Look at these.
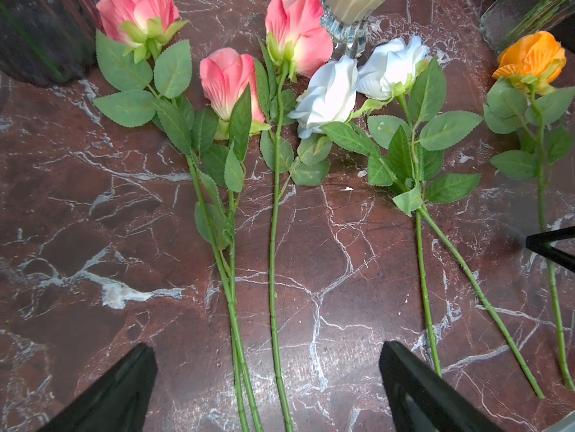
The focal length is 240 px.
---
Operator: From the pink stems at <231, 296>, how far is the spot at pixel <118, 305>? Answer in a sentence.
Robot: The direct distance between the pink stems at <231, 296> and the spot at pixel <118, 305> works out to 9.7 centimetres.
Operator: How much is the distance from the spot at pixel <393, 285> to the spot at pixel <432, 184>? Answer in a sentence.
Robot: The spot at pixel <393, 285> and the spot at pixel <432, 184> are 12.2 centimetres apart.
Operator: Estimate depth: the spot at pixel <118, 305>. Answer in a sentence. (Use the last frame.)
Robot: The camera's distance to the spot at pixel <118, 305> comes out to 19.8 centimetres.
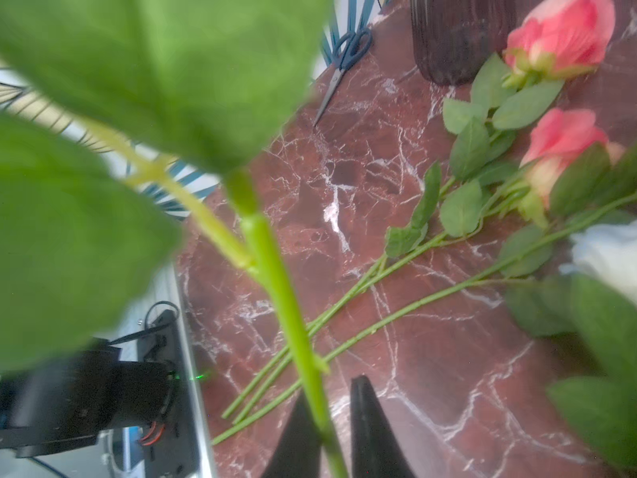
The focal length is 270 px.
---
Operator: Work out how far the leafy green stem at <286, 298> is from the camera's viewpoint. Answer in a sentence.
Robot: In camera coordinates, the leafy green stem at <286, 298> has a depth of 6.4 centimetres.
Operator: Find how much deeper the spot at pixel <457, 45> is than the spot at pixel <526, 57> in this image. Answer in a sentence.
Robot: With the spot at pixel <526, 57> set to zero depth, the spot at pixel <457, 45> sits at 3.6 centimetres.
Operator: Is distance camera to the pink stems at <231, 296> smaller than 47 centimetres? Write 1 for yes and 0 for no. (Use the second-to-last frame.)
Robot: 1
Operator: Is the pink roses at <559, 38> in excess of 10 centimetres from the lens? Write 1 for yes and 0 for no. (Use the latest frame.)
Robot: 1
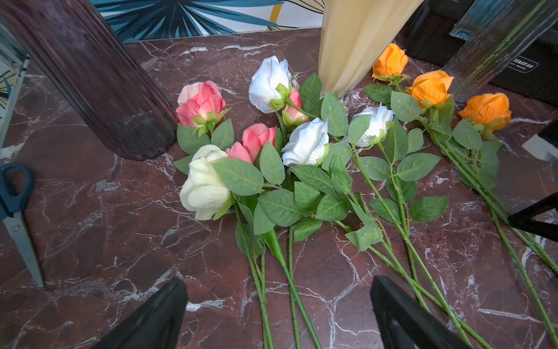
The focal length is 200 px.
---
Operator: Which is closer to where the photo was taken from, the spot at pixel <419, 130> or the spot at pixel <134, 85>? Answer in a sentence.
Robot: The nearer to the camera, of the spot at pixel <419, 130> and the spot at pixel <134, 85>, is the spot at pixel <134, 85>.
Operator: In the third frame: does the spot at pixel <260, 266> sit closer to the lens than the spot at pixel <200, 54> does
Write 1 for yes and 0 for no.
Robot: 1
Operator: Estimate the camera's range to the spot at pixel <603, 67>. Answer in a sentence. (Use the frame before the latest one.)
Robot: The spot at pixel <603, 67> has a depth from the camera of 22.6 centimetres.
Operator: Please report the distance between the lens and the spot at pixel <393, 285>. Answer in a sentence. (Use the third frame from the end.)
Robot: From the lens, the spot at pixel <393, 285> is about 27.9 centimetres away.
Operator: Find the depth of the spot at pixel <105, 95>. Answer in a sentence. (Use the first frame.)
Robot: The spot at pixel <105, 95> sits 22.6 centimetres from the camera.
